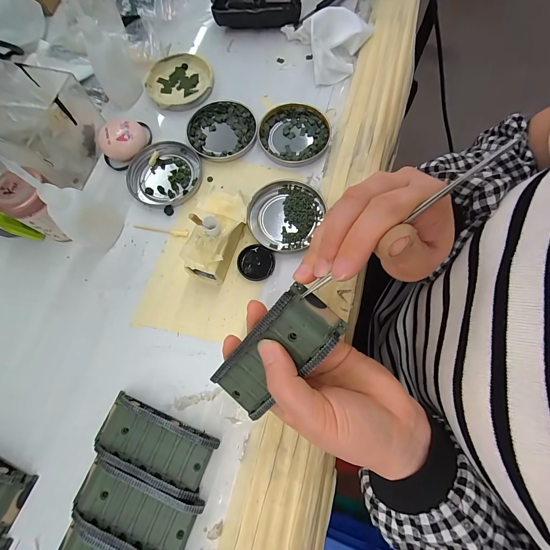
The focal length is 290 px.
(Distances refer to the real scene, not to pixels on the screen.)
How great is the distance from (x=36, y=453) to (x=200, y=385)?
0.15 metres

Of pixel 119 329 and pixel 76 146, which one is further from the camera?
pixel 76 146

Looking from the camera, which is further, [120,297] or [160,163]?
[160,163]

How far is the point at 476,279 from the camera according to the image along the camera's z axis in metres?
0.20

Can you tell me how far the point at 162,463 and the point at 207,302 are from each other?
0.14 metres

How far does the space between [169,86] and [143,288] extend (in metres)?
0.25

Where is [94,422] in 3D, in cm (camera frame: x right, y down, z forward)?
(-15.6, 12.7, 25.1)

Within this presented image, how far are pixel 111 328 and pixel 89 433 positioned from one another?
89mm

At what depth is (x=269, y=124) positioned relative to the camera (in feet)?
1.09

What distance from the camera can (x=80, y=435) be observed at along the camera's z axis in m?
0.25

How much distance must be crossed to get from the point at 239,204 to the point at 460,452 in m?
0.25

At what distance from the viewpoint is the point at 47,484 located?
0.24 metres

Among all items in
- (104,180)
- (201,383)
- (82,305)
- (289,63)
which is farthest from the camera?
(289,63)

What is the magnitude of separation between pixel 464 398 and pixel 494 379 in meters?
0.02

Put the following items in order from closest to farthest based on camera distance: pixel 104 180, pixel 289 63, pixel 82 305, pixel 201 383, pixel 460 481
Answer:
pixel 460 481
pixel 201 383
pixel 82 305
pixel 104 180
pixel 289 63

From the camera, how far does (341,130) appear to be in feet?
1.07

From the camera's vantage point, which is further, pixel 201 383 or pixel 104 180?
pixel 104 180

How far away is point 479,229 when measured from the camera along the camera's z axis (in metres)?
0.21

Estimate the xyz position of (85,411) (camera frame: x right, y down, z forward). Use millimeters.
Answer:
(-166, 119, 255)

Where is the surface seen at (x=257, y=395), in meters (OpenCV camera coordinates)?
(-0.012, 0.083, 0.200)

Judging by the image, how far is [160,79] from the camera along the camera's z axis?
1.186 feet

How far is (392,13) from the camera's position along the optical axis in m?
0.38

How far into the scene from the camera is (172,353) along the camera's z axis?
0.27m
